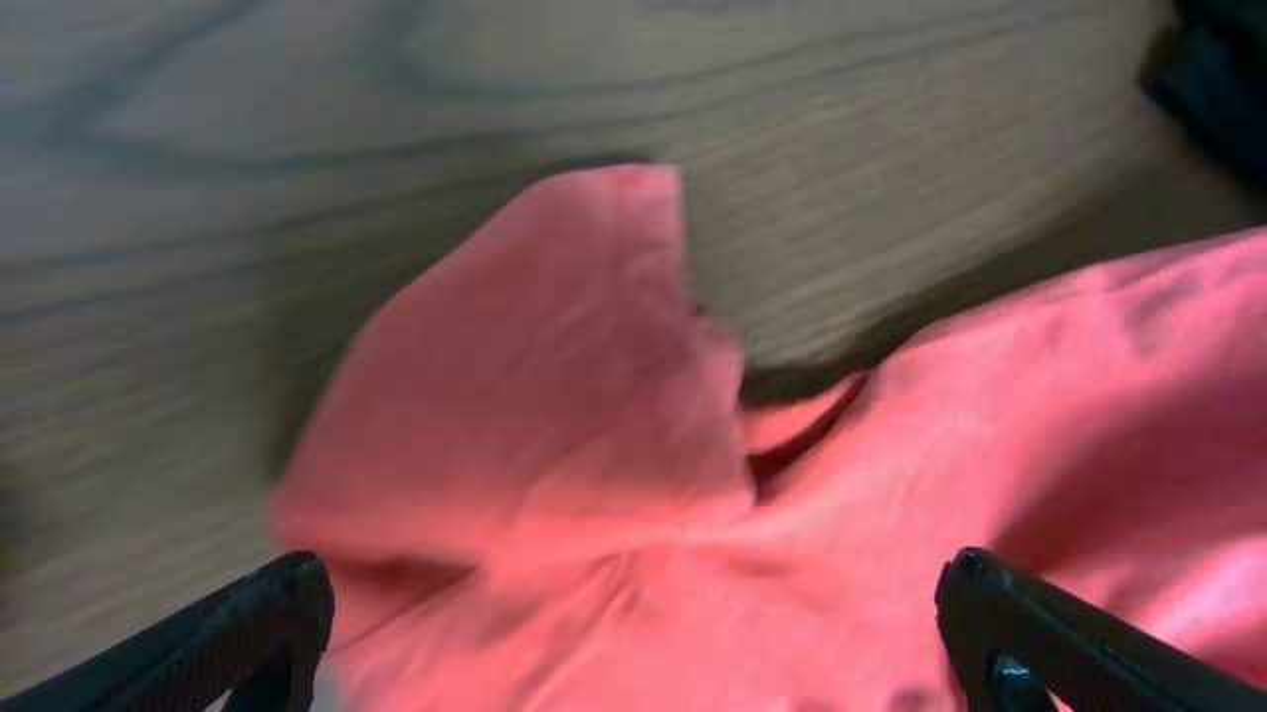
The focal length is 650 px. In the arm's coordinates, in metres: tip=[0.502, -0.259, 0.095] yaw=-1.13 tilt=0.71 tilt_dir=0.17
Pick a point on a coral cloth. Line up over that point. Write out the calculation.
Coral cloth: at (608, 544)
Spot straight below the gripper: (569, 548)
Error right in the picture ≈ 0.011 m
Error up in the picture ≈ 0.002 m
Picture right, in the arm's axes = (cos(yaw), sin(yaw)) = (cos(-1.13), sin(-1.13)) = (0.427, -0.904)
Picture up, in the arm's axes = (-sin(yaw), cos(yaw)) = (0.904, 0.427)
Move = error right × picture right + error up × picture up = 0.011 × (0.427, -0.904) + 0.002 × (0.904, 0.427) = (0.007, -0.009) m
Goal = tip + move = (0.502, -0.259) + (0.007, -0.009) = (0.509, -0.268) m
Length of the move = √(0.007² + (-0.009)²) = 0.011 m
Lined up before moving (within 0.02 m)? 0.011 < 0.02, so yes
